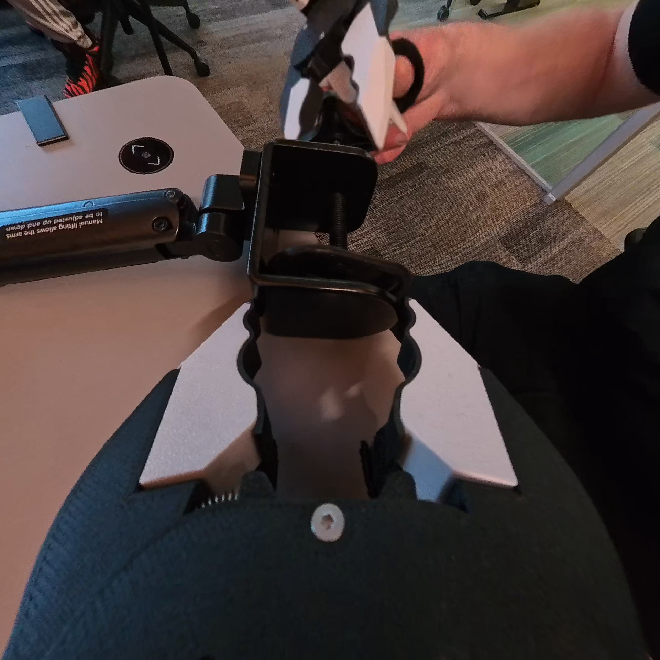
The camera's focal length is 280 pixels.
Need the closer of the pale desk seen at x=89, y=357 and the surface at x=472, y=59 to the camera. Looks like the pale desk seen at x=89, y=357.
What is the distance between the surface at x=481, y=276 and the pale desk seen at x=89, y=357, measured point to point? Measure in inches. Estimated: 18.2in.
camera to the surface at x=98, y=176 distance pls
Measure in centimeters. Depth: 18.7cm.
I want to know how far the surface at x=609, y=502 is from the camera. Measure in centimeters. 27.2cm, roughly.
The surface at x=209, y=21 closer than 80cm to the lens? No
